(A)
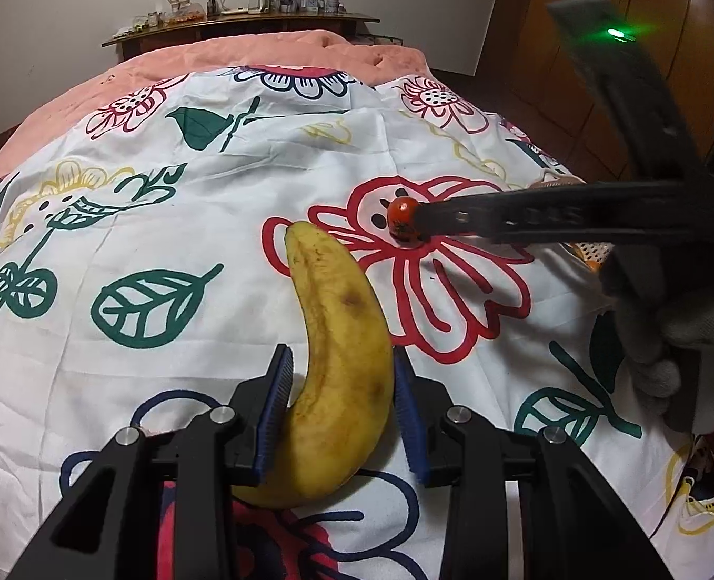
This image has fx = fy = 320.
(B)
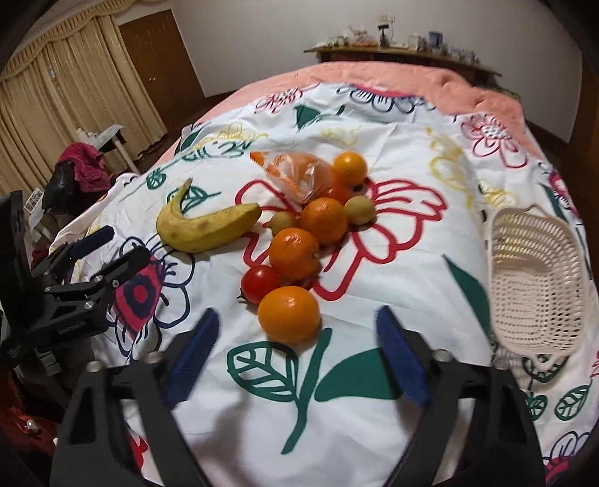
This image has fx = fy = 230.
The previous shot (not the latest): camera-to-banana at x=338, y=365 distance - 4 inches
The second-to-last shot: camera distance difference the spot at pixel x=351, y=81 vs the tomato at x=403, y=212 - 9 inches
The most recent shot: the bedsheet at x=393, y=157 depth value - 9 inches
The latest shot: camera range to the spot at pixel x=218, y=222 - 7 inches
